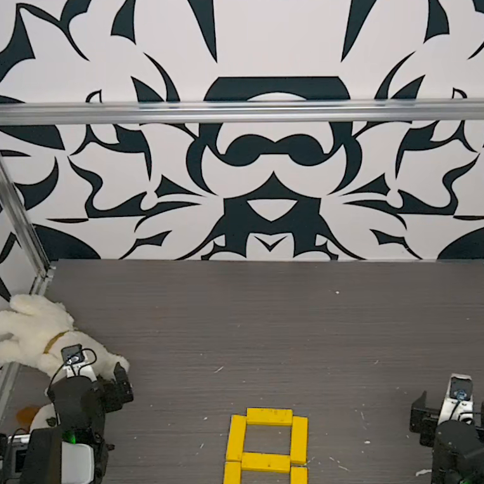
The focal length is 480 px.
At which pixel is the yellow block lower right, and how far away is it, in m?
(299, 479), 0.877 m
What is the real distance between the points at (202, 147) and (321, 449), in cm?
67.0
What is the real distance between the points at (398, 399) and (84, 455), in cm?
62.7
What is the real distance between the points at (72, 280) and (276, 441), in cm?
67.2
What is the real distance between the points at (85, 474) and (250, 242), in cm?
72.5
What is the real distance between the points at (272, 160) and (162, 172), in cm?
24.6
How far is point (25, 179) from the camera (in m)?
1.07
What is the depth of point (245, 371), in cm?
103.2
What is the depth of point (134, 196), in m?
1.12
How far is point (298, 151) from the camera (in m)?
1.03
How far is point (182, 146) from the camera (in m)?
1.02
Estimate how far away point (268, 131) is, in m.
1.00
